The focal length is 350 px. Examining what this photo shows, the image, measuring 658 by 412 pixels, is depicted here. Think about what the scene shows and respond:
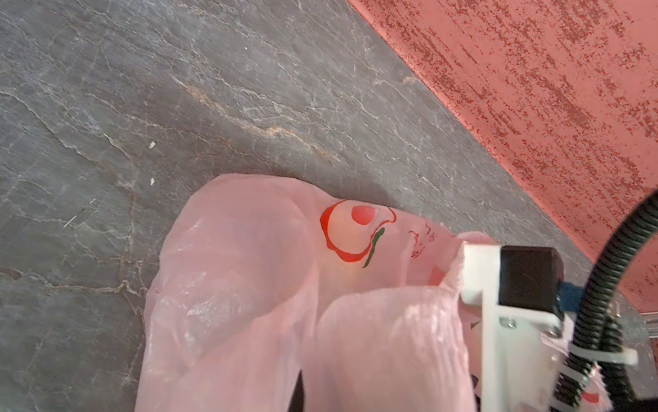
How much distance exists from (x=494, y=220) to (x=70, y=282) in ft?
1.694

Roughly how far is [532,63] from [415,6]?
18.3 cm

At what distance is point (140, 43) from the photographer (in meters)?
0.294

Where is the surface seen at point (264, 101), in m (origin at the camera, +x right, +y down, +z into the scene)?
(-0.066, -0.099, 0.353)

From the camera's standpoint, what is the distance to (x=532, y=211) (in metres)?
0.615

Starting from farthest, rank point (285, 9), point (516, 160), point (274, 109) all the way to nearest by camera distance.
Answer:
point (516, 160), point (285, 9), point (274, 109)

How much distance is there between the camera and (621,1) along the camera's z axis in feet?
1.372

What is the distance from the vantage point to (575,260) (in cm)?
65.0

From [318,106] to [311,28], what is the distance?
11.0 cm

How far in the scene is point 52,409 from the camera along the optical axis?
0.649 ft

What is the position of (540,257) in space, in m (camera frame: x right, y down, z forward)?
(0.081, 0.018, 0.141)

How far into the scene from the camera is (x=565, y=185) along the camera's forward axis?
24.62 inches

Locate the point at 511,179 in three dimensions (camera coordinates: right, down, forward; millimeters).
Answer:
(308, -44, 611)

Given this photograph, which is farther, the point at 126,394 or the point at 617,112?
the point at 617,112

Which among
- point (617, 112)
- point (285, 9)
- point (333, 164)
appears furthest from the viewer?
point (617, 112)

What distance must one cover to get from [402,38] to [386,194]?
0.269 m

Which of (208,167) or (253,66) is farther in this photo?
(253,66)

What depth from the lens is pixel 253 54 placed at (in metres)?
0.365

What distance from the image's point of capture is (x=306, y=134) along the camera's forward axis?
372 mm

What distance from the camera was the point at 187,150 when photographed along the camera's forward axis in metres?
0.290

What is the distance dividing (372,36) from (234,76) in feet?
0.843

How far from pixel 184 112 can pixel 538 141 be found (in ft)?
1.797

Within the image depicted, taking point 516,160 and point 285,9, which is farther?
point 516,160
